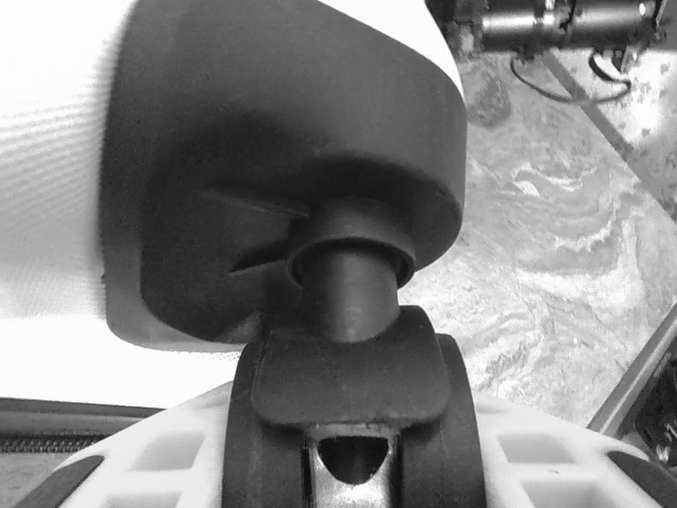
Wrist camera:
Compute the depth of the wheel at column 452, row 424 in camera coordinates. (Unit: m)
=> 0.065
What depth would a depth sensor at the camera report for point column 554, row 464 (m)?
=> 0.061
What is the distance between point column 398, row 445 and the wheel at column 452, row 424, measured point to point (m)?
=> 0.009
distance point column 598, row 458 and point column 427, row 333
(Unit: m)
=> 0.030
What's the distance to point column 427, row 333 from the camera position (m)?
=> 0.072
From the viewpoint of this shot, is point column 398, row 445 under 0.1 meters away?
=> yes
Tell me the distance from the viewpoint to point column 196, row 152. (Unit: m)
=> 0.068
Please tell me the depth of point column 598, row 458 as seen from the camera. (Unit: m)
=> 0.061
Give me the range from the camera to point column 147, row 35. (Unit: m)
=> 0.066
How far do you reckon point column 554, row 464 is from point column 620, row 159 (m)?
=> 0.645
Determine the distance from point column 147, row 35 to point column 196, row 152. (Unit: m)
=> 0.020
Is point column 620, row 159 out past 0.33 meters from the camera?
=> yes
